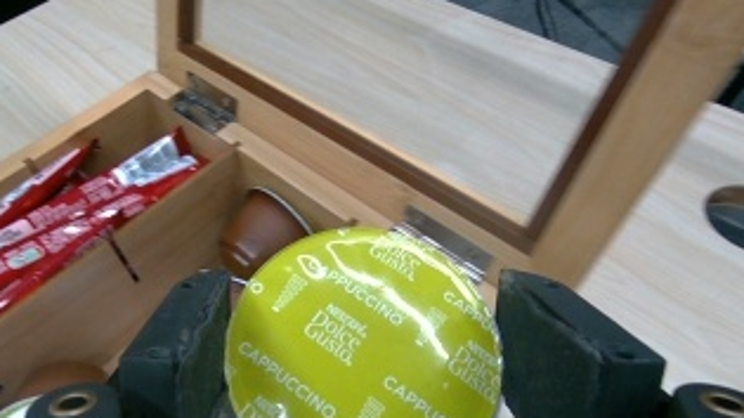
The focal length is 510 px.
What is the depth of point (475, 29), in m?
0.17
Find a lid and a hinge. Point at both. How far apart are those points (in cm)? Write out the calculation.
Lid: pixel (362, 345), depth ≈ 8.4 cm
Hinge: pixel (201, 102), depth ≈ 25.0 cm
Offset in the image plane ≈ 11.4 cm
Depth offset = 25.0 − 8.4 = 16.6 cm
Straight-line distance = √(offset in the image plane² + depth offset²) = √(11.4² + 16.6²) = 20.1 cm
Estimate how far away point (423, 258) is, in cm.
9.0
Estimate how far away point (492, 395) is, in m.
0.08
